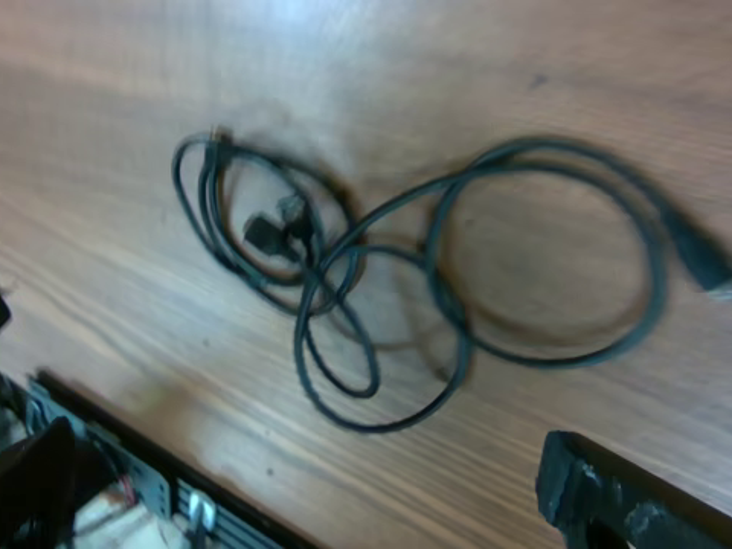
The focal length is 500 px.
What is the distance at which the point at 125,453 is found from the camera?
0.48m

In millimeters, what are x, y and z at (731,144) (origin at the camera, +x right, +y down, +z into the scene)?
(149, -54, 218)

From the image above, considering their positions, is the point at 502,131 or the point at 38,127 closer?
the point at 502,131

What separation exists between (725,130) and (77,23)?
404 millimetres

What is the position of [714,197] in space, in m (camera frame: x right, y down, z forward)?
(0.148, -0.033, 0.227)

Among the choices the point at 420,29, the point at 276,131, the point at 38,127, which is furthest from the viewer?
the point at 38,127

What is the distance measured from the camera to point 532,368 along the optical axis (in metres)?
0.29

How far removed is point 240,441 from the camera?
43.4 cm

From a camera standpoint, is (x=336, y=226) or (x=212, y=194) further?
(x=212, y=194)

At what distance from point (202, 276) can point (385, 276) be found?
0.16m

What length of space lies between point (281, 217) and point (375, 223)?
6.7cm

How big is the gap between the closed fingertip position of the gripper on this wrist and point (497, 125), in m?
0.20

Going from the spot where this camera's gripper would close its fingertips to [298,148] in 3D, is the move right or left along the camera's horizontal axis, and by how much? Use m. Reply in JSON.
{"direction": "left", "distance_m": 0.032}

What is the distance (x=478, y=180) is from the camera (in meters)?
0.27

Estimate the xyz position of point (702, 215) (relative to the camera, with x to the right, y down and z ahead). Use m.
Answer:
(0.146, -0.026, 0.231)

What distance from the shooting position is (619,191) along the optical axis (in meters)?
0.24

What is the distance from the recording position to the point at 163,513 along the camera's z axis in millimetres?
481

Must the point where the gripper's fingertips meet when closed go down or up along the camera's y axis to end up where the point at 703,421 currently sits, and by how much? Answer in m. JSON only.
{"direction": "down", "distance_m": 0.038}

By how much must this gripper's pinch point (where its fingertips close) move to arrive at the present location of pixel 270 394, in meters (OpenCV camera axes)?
(-0.067, 0.062, 0.300)

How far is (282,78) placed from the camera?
11.47 inches

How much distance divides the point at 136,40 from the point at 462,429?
13.52 inches

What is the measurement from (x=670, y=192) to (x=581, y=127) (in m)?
0.05

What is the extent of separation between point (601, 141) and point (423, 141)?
0.277 ft

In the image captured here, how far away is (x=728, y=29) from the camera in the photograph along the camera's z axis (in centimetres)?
20.6

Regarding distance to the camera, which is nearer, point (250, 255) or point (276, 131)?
point (276, 131)

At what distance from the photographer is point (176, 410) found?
1.516 feet

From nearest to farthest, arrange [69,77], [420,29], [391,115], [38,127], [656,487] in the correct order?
1. [656,487]
2. [420,29]
3. [391,115]
4. [69,77]
5. [38,127]
